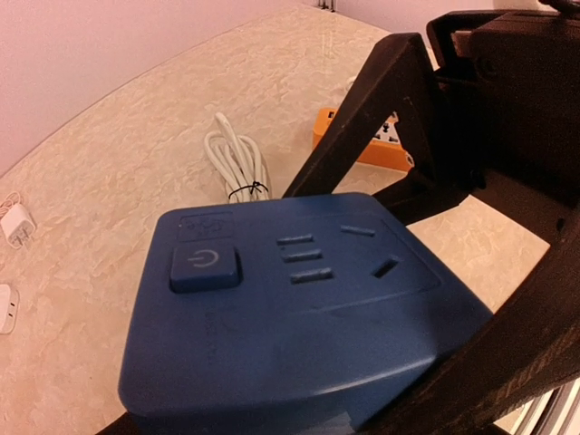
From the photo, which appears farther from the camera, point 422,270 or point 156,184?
point 156,184

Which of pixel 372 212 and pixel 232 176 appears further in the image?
pixel 232 176

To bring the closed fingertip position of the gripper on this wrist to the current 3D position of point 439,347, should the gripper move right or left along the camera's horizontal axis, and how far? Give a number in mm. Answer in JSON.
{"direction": "right", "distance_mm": 23}

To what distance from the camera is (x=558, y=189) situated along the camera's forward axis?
0.063 meters

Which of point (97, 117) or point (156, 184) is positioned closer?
point (156, 184)

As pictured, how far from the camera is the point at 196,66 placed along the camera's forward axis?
1.605 ft

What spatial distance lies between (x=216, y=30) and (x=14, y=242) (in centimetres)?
51.3

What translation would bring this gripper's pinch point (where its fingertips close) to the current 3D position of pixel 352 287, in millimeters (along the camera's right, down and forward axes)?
(11, -37, -34)

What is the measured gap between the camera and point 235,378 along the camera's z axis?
43 millimetres

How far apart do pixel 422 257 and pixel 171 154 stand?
360 mm

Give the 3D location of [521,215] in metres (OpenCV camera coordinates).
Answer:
(0.075, -0.001, 0.086)

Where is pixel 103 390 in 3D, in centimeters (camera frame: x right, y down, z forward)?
(-16.4, 15.1, 22.0)

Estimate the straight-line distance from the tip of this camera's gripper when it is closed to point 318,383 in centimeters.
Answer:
5.8

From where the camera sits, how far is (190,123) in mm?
401

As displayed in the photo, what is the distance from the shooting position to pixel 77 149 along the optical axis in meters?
0.394

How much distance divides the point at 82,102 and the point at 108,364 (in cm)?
43.5

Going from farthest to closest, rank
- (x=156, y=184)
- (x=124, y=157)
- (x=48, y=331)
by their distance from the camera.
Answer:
(x=124, y=157) → (x=156, y=184) → (x=48, y=331)

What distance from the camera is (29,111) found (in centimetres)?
37.6

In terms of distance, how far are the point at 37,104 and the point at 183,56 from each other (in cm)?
27.7

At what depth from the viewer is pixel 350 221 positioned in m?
0.082

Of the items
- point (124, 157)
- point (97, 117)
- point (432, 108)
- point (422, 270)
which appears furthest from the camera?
point (97, 117)

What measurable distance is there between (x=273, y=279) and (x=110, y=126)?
468 millimetres

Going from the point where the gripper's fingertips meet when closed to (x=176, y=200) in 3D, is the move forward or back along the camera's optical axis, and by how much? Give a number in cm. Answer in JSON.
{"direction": "forward", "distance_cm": 23.5}

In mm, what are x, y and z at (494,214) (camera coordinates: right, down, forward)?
(222, -4, 302)

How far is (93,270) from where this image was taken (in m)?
0.286

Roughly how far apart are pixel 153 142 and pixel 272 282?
384mm

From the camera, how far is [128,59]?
459 millimetres
